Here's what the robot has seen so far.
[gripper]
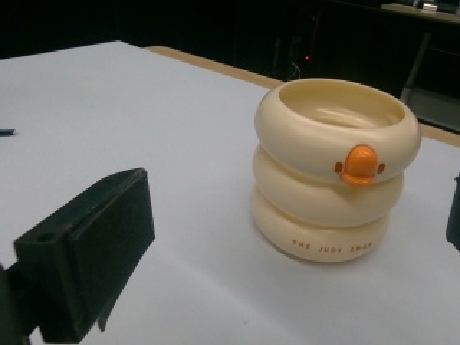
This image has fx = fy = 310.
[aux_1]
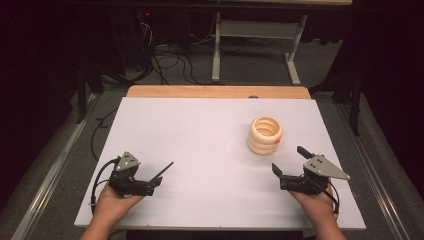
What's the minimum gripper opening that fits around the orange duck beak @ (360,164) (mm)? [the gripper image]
21 mm.
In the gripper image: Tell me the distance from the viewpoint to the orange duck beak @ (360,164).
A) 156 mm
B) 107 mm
A
